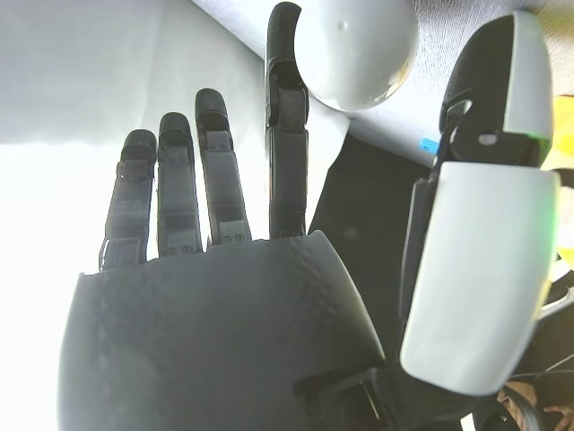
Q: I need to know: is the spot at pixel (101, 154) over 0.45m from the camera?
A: no
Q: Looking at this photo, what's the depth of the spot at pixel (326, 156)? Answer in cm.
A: 46.1cm
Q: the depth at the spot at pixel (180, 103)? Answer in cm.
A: 27.1cm
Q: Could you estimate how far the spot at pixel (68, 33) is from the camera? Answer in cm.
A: 17.9cm
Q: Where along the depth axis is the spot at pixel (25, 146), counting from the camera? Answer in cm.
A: 18.7cm
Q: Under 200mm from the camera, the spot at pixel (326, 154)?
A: no
